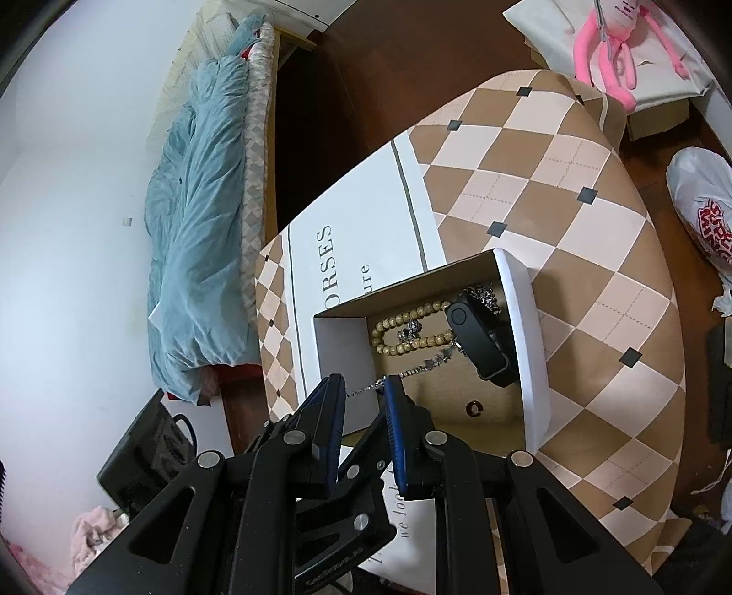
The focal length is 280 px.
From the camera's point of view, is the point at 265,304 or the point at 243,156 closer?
the point at 265,304

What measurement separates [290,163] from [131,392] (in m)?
1.831

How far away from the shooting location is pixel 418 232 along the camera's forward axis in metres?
0.263

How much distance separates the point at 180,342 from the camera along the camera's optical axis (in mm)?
505

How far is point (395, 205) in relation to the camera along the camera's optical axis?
0.284m

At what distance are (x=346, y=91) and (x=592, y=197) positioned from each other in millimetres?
1360

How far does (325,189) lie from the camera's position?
112.1cm

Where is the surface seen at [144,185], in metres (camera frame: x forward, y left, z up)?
(1.658, 1.843, 1.060)

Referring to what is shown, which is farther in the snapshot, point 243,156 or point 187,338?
point 243,156

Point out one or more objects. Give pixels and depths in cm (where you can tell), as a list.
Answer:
- box (522,338): 13.0 cm
- silver chain (411,371)

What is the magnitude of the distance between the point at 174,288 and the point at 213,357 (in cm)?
17.6

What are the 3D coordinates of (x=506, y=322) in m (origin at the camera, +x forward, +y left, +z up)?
(0.194, -0.108, -0.008)

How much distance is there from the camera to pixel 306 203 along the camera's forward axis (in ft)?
3.970

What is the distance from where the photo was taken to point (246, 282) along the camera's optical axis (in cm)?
58.6

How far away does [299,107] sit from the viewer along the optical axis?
135.5 centimetres

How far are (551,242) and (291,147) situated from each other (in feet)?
5.177

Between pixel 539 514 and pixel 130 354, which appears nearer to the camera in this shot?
pixel 539 514

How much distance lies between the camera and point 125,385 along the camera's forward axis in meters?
1.384
